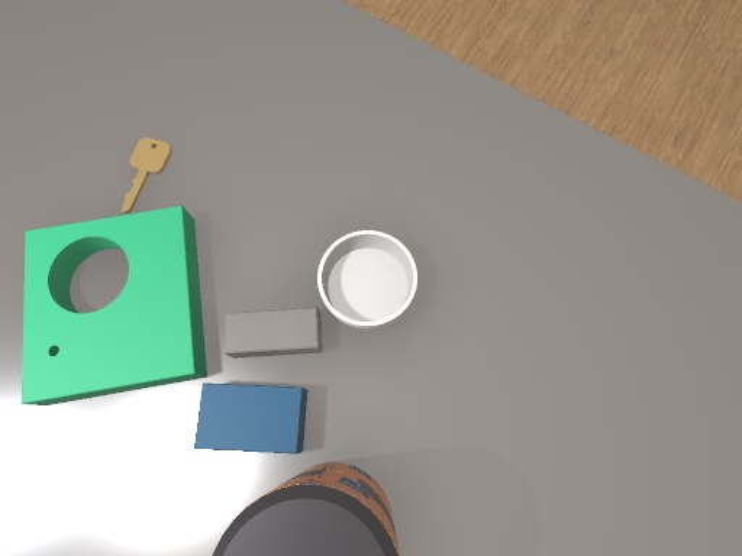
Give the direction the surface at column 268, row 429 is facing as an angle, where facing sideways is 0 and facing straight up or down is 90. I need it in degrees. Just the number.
90

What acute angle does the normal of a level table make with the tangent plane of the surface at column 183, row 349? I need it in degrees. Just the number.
90

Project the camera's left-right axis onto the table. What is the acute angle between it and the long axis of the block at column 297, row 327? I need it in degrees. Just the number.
3

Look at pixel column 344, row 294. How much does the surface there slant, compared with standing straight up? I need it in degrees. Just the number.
90

